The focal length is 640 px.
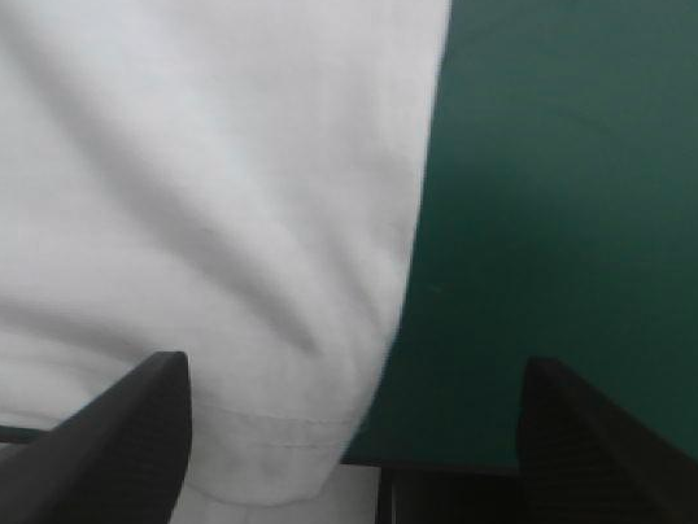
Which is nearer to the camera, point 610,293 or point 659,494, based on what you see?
point 659,494

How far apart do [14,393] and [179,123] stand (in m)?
0.08

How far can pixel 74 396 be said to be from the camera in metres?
0.17

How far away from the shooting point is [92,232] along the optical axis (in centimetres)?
14.9

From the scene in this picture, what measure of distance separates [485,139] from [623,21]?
0.04 meters

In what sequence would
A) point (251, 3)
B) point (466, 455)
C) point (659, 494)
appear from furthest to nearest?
point (466, 455) → point (251, 3) → point (659, 494)

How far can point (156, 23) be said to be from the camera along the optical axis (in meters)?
0.13

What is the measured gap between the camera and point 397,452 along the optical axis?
6.73 inches

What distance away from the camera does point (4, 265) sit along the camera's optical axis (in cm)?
15.0

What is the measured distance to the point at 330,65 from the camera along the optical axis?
0.14 metres

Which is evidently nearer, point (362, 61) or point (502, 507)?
point (362, 61)

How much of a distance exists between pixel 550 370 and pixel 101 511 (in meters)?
0.07

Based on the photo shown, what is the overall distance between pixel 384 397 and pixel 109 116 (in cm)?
9.4

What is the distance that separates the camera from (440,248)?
0.490 ft

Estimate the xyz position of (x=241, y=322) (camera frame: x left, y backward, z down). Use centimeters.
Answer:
(2.6, -15.7, 1.5)

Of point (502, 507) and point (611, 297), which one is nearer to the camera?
point (611, 297)

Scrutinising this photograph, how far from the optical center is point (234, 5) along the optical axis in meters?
0.13

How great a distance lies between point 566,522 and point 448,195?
0.232 ft

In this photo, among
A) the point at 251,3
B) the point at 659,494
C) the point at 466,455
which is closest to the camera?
the point at 659,494

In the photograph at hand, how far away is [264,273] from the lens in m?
0.15

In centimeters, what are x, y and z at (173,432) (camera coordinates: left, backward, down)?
(3.0, -11.2, 2.9)

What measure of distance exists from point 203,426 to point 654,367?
0.372 ft

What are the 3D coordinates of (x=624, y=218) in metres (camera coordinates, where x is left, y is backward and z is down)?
(-0.062, -0.146, -0.010)
